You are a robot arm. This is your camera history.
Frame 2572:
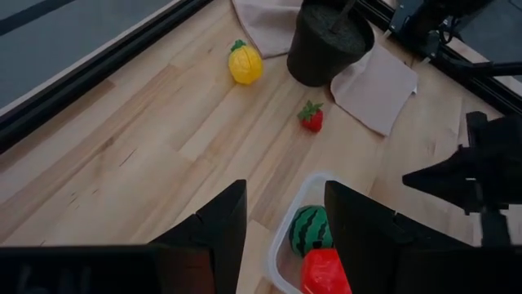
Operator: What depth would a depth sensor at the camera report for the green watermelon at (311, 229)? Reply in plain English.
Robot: The distance from the camera to the green watermelon at (311, 229) is 27.1 cm.
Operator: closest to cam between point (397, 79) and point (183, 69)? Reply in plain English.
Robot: Point (397, 79) and point (183, 69) differ in depth, and the closer of them is point (183, 69).
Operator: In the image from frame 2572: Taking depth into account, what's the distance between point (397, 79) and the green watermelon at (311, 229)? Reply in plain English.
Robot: Measured in 3D, the distance from point (397, 79) to the green watermelon at (311, 229) is 40.0 cm.
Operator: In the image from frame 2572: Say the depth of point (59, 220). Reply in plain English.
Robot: Point (59, 220) has a depth from the camera of 25.4 cm.
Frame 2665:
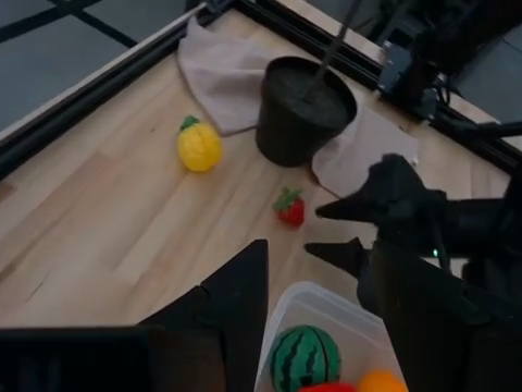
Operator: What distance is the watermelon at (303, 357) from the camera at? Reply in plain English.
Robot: From where the picture was taken, the watermelon at (303, 357) is about 27.2 cm away.
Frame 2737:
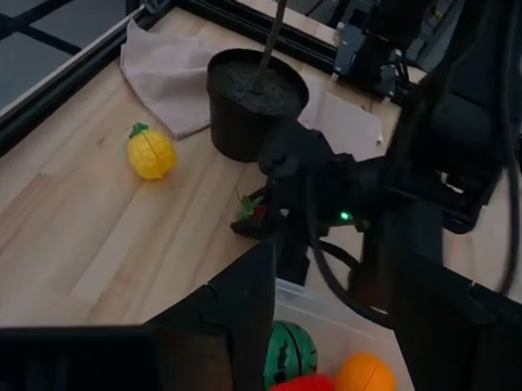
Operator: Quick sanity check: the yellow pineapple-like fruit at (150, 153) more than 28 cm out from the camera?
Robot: Yes.
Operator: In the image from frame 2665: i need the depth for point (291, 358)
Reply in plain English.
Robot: Judging by eye, point (291, 358) is 27.4 cm from the camera.
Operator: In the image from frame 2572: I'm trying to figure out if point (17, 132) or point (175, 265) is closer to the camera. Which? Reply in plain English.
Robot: Of point (175, 265) and point (17, 132), the one nearer the lens is point (175, 265).
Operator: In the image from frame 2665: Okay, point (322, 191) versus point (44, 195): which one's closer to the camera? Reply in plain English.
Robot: From the camera's viewpoint, the closer of point (322, 191) and point (44, 195) is point (44, 195).
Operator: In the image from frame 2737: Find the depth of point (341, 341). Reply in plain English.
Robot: Measured from the camera, point (341, 341) is 31.9 cm away.
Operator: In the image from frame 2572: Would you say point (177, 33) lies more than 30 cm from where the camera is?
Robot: Yes.
